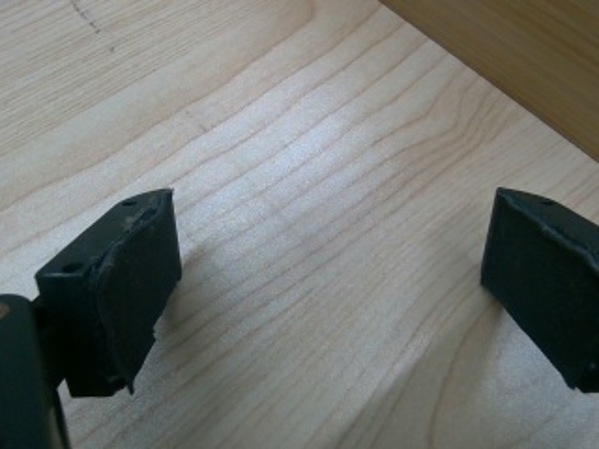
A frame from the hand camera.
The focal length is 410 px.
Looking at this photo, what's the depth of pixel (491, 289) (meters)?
roughly 0.097 m
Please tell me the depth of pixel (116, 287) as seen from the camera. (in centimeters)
roughly 6.6 cm
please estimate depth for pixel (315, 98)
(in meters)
roughly 0.124 m
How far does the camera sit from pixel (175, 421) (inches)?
roughly 3.4 in
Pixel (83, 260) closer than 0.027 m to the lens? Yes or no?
no
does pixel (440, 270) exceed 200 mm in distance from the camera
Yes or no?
no
